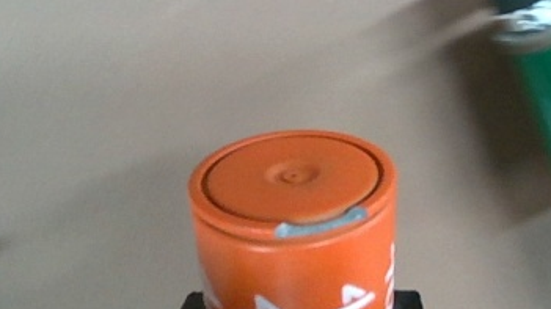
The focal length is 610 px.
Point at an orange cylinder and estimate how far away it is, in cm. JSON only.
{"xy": [294, 209], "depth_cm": 12.1}
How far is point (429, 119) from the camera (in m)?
0.27
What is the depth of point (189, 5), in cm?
23.9
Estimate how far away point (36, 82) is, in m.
0.24
